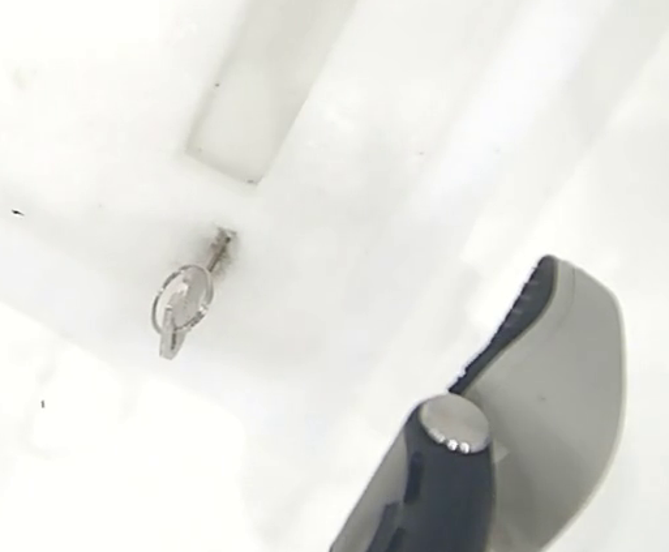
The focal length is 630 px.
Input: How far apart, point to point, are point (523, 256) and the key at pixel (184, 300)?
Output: Roughly 102 millimeters.
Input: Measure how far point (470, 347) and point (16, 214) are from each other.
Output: Roughly 143 millimeters.
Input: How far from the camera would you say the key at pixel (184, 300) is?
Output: Roughly 161 millimeters.
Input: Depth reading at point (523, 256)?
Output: Roughly 203 millimeters.
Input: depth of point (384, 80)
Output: Roughly 153 millimeters.
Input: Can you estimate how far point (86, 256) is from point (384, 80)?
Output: Roughly 89 millimeters.
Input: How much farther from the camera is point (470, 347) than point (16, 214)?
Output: Roughly 57 millimeters.
